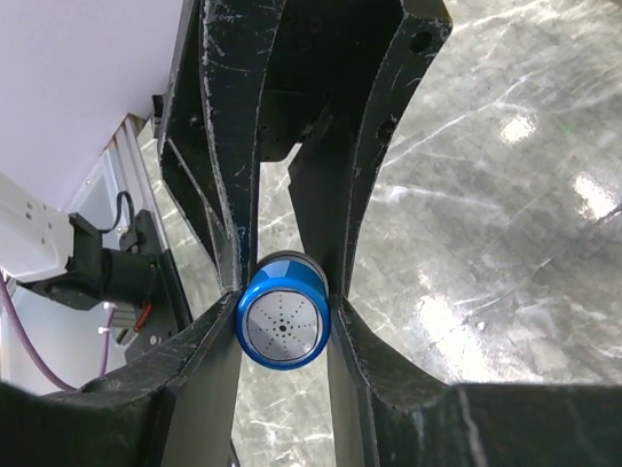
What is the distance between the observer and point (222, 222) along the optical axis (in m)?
0.170

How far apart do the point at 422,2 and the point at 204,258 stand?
1.317 feet

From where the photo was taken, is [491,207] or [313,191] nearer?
[313,191]

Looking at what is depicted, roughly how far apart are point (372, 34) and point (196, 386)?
0.129m

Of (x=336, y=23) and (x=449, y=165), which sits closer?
(x=336, y=23)

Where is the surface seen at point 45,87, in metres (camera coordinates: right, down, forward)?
(-0.374, -0.205, 0.625)

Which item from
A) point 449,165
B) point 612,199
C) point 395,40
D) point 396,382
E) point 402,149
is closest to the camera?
point 396,382

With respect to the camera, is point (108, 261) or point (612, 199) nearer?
point (612, 199)

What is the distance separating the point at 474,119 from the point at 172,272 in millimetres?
370

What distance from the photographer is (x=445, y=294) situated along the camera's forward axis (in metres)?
0.316

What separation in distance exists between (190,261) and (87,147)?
1.126 feet

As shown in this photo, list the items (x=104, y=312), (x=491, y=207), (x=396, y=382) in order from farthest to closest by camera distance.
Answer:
(x=104, y=312) > (x=491, y=207) > (x=396, y=382)

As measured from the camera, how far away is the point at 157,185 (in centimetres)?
60.7

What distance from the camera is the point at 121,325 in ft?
1.786

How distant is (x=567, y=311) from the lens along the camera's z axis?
266 mm

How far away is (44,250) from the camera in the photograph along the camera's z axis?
400 millimetres

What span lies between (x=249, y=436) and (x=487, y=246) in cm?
27.0

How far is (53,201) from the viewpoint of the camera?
2.528 ft

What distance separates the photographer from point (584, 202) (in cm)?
27.3

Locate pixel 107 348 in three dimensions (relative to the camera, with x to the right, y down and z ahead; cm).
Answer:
(-26.7, 15.0, 57.6)

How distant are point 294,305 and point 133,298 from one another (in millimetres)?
452

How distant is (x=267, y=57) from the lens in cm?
13.3

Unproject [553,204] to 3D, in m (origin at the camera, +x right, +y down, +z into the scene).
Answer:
(0.152, -0.018, 0.284)
